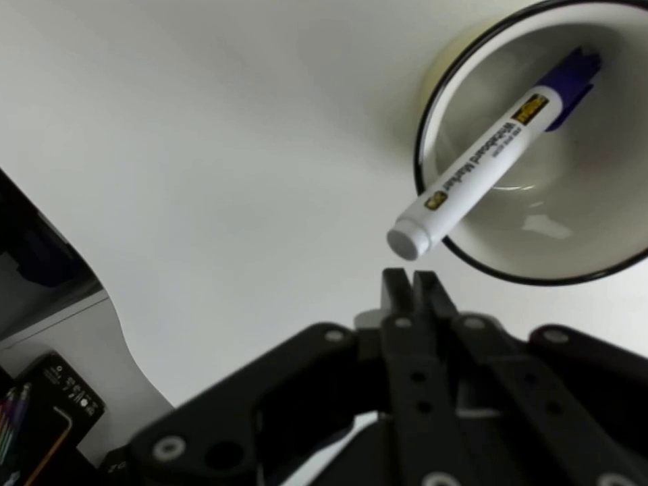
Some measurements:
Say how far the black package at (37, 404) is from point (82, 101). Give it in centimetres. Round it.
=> 41 centimetres.
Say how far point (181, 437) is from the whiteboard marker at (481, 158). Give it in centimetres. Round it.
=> 12 centimetres.
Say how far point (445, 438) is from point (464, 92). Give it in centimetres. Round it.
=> 19 centimetres.
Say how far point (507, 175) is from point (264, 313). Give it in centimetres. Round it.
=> 16 centimetres.
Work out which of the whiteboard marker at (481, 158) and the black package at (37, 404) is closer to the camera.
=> The whiteboard marker.
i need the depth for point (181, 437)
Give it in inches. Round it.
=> 3 inches.
